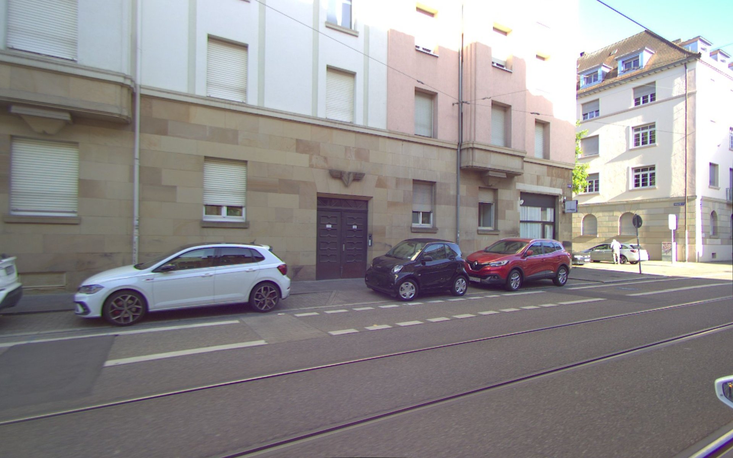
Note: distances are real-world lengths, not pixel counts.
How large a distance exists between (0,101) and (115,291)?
5927mm

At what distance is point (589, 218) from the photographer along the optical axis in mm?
34325

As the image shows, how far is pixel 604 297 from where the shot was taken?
32.4 feet

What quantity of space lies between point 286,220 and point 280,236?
0.54 m

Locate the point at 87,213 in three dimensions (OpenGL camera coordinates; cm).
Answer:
(-721, 46, -964)

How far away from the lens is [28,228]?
9064mm

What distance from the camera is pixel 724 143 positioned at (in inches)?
1208

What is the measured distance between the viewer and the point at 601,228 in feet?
109

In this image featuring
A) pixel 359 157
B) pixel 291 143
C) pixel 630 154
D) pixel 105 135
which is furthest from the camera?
pixel 630 154

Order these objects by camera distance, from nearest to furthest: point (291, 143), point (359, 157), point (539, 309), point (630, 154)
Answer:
point (539, 309) < point (291, 143) < point (359, 157) < point (630, 154)

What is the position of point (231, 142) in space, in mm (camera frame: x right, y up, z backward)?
(-4177, 2587, -11379)

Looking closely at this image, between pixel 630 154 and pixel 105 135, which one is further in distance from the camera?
pixel 630 154

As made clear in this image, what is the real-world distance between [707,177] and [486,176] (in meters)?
25.1

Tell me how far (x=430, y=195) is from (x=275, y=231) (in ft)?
21.8

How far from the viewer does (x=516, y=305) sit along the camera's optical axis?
28.1ft

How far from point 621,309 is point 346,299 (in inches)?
243

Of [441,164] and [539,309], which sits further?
[441,164]

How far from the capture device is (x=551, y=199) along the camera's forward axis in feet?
64.0

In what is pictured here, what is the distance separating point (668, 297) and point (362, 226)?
9292 millimetres

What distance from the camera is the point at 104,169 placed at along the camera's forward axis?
9794mm

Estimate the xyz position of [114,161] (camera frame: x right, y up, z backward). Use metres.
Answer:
(-6.72, 1.78, -9.92)

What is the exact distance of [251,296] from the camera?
814cm
